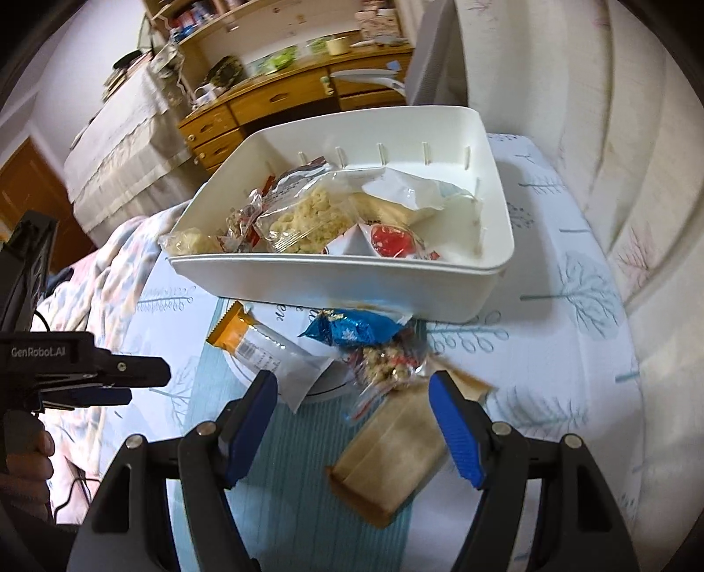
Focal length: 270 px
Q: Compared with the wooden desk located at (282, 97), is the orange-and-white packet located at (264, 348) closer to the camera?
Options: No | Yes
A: Yes
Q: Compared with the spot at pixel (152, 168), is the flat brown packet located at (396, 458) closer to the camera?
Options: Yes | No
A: Yes
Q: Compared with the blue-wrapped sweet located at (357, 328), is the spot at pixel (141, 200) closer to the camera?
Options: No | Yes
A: No
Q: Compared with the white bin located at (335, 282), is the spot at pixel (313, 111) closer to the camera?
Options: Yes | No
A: No
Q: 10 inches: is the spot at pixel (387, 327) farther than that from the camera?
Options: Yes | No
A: No
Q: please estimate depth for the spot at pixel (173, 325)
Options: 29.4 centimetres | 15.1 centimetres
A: 29.4 centimetres
